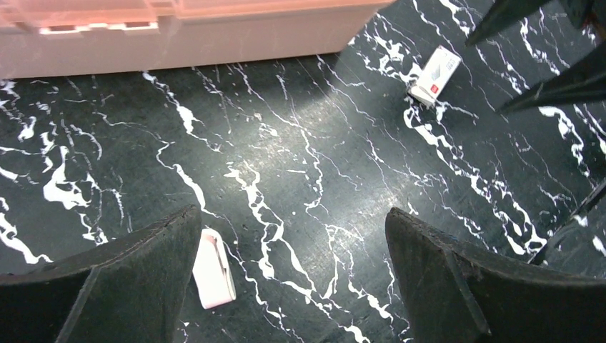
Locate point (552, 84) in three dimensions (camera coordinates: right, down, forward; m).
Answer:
(0.203, -0.072, 0.243)

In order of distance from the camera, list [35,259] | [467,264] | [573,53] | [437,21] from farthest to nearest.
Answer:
1. [573,53]
2. [437,21]
3. [35,259]
4. [467,264]

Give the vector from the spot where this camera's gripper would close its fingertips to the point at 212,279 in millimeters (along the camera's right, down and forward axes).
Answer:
(-67, 68, 102)

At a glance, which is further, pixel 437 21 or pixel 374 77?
pixel 437 21

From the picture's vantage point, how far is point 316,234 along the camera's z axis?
0.994 ft

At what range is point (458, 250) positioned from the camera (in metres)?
0.090

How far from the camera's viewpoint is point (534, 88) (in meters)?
0.257

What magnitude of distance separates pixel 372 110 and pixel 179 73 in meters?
0.200

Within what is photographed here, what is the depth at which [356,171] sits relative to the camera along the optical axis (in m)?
0.317

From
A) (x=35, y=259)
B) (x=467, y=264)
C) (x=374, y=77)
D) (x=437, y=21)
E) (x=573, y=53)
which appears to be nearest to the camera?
(x=467, y=264)

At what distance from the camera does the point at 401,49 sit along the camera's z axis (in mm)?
343

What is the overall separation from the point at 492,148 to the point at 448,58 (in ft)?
0.370

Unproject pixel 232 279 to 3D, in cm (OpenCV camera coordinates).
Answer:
(-5.9, 9.5, 28.0)

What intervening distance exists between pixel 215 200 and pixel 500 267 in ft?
0.822

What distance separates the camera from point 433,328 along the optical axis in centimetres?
9.6

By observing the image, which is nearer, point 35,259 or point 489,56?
point 35,259

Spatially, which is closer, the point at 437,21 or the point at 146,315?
the point at 146,315

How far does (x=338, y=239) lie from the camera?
30.6cm

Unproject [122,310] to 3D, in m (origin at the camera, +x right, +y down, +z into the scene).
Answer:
(-0.047, 0.037, 0.082)

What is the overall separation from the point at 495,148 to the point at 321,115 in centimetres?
20.4

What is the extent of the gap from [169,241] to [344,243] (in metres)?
0.220

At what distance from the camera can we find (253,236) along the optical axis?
293 mm

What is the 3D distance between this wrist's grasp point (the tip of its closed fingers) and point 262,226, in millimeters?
153

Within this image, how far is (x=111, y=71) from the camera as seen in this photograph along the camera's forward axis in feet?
0.923

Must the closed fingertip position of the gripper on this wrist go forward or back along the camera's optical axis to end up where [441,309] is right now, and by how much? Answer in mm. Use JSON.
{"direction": "back", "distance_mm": 58}

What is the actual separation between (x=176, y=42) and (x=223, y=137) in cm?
9.3

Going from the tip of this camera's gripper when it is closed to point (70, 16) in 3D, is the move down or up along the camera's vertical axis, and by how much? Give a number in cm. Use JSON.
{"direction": "up", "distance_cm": 11.2}
